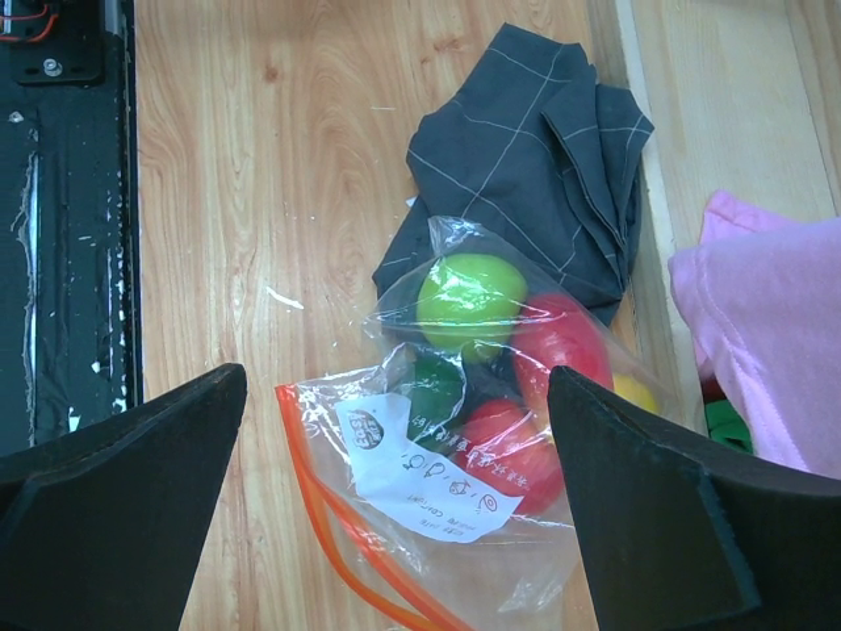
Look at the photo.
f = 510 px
distance camera the red fruit located at [515, 459]
About 0.30 m.

In this image, is the red fruit located at [515, 459] narrower than 0.08 m?
yes

From the image, estimate how long the red fruit located at [515, 459] really is.
0.07 m, roughly.

depth check: the white label located at [410, 483] vs the cloth located at [530, 154], which is farther
The cloth sits farther back.

